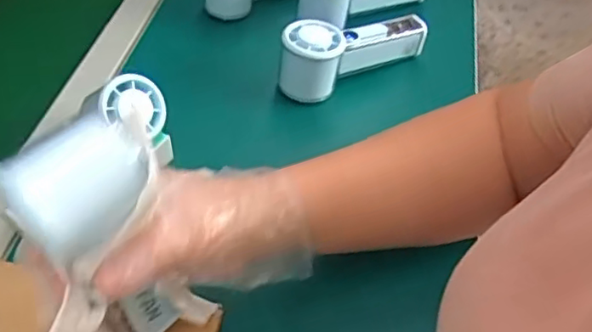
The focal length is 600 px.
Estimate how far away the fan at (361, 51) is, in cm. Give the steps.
Opposite edges: (279, 60), (421, 53)
Actual size ≈ 13.6 cm
Size in the image = sqrt((421 - 279)^2 + (60 - 53)^2) = 142 px
Depth = focal length * actual size / size in the image = 600 * 13.6 / 142 = 57.5 cm
